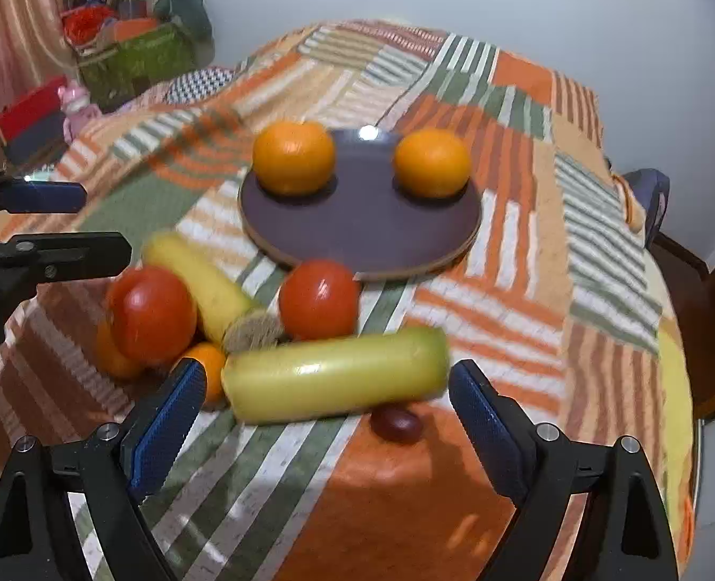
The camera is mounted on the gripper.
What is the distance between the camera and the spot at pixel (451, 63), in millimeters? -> 446mm.
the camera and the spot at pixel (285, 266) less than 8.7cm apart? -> No.
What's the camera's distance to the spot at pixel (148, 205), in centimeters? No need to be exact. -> 25cm.
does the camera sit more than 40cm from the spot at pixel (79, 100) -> Yes.
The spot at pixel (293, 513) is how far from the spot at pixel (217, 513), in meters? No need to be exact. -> 0.03m.
